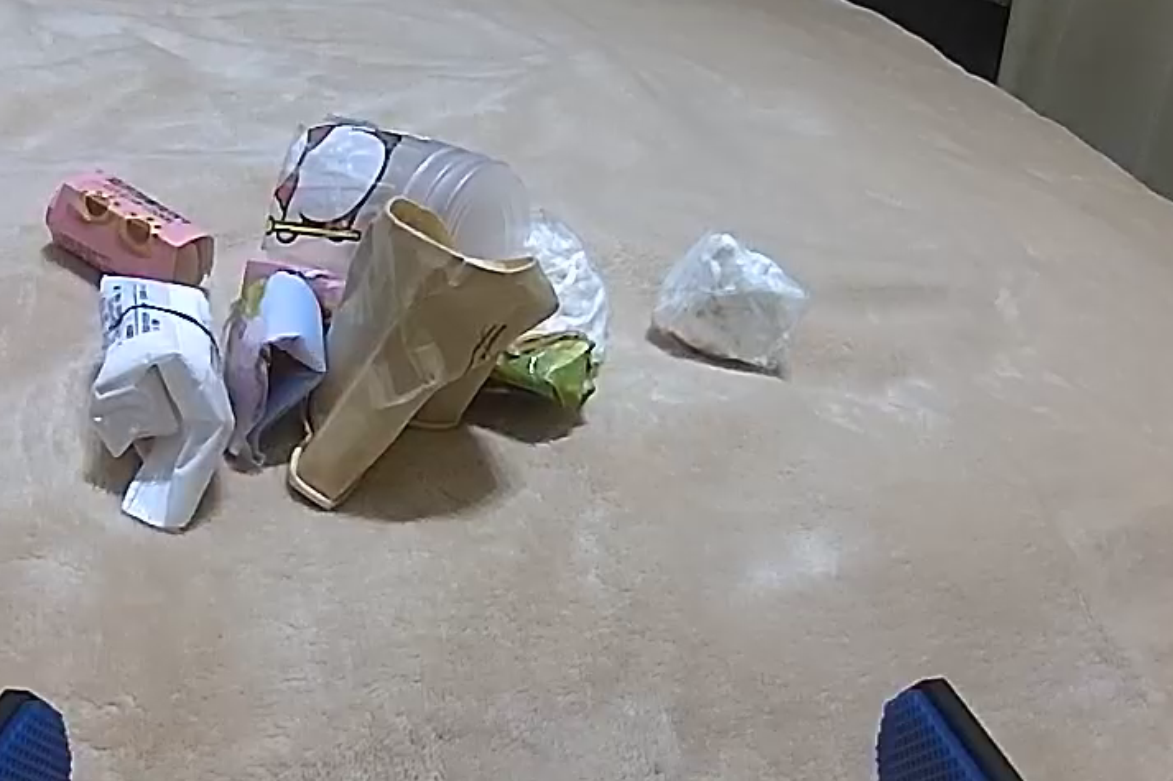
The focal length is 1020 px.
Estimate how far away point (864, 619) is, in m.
0.289
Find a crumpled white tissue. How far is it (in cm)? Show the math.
Pixel: (731, 300)
Edge pixels: (661, 282), (799, 320)
Apparent span = sqrt((799 - 661)^2 + (320 - 282)^2) = 143 px
Physical span: about 5.8 cm
Distance = focal length * physical span / apparent span = 1020 * 5.8 / 143 = 41.4 cm
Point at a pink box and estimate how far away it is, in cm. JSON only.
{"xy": [125, 226], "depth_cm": 35.8}
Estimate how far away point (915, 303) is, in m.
0.478
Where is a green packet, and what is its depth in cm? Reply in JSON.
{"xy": [553, 370], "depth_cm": 32.2}
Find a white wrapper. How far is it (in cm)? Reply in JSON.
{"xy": [155, 395], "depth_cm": 25.8}
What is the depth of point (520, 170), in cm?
50.9
